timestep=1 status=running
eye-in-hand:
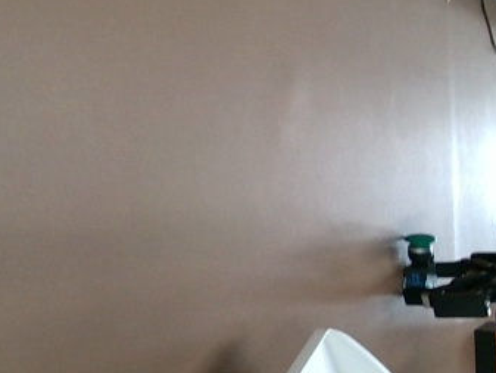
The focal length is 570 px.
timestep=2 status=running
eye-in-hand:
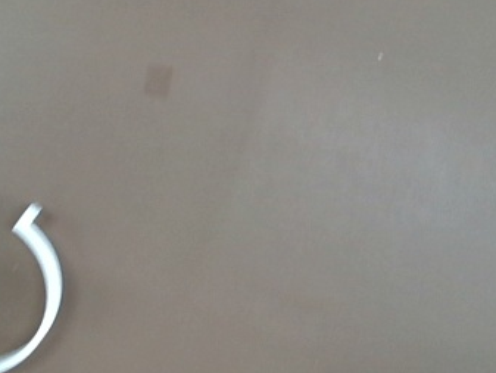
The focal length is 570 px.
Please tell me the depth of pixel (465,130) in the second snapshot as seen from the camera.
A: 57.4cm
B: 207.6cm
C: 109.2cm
A
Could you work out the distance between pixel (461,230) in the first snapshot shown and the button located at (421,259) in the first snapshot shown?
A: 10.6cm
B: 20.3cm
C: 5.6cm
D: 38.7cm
B
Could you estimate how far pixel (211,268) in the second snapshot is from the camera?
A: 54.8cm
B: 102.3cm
A
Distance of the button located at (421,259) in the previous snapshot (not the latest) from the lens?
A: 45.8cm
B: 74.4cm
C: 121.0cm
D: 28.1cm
B
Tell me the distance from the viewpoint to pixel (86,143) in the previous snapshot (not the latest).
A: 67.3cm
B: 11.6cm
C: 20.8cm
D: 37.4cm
D
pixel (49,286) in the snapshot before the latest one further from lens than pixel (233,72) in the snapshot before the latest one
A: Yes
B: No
B
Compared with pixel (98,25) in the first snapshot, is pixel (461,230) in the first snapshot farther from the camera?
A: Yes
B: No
A
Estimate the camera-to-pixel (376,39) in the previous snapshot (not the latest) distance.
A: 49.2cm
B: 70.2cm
B
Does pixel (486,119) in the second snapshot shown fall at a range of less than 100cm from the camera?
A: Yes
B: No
A
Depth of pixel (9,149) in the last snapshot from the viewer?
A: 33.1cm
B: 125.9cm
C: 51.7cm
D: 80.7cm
C
